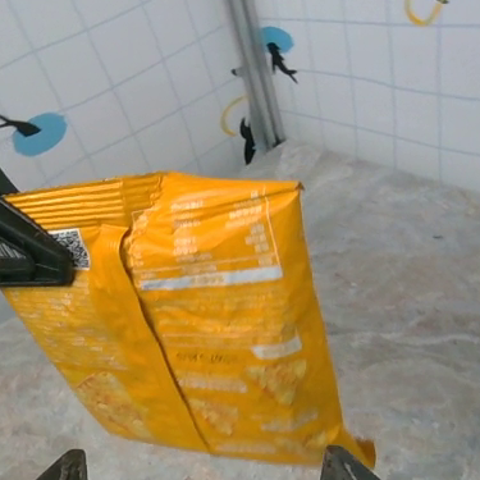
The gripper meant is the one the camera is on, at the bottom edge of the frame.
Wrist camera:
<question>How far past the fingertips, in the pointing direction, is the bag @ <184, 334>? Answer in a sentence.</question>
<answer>Only counting the approach direction, the bag @ <184, 334> is forward of the fingertip plane by 7.0 cm.</answer>
